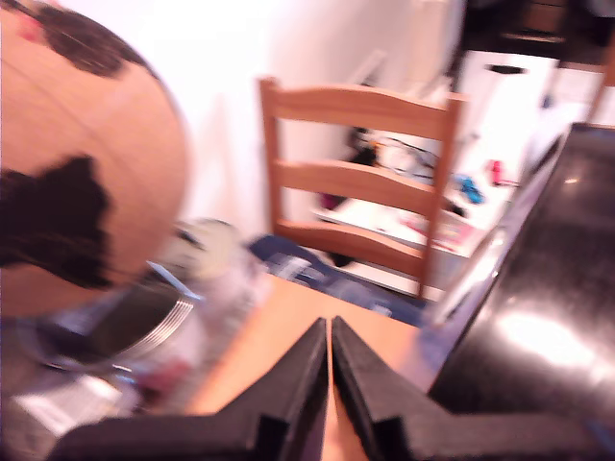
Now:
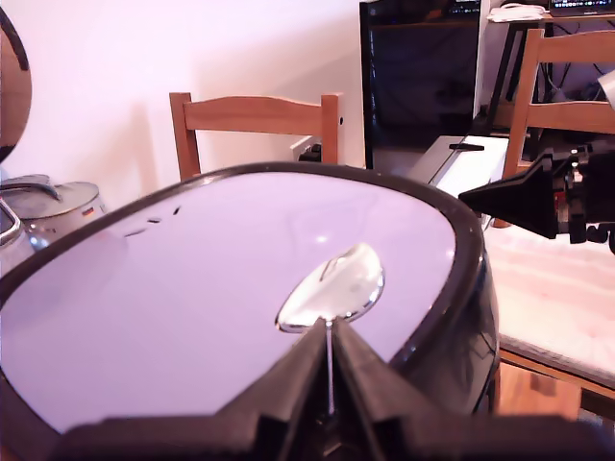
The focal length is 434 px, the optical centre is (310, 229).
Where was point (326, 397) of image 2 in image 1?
on the gripper
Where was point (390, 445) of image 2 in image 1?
on the gripper
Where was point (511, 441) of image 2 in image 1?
on the gripper
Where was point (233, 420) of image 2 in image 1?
on the gripper
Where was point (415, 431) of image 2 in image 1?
on the gripper
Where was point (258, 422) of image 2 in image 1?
on the gripper
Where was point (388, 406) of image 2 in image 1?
on the gripper
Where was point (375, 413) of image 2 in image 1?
on the gripper
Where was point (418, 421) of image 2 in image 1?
on the gripper
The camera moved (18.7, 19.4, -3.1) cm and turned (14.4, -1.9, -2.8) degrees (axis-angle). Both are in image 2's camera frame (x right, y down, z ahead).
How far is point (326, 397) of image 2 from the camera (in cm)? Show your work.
In image 1: it moves with the camera, so can't triangulate
Depth ≈ 11.7 cm
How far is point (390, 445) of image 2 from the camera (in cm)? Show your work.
In image 1: it moves with the camera, so can't triangulate
Depth ≈ 6.2 cm
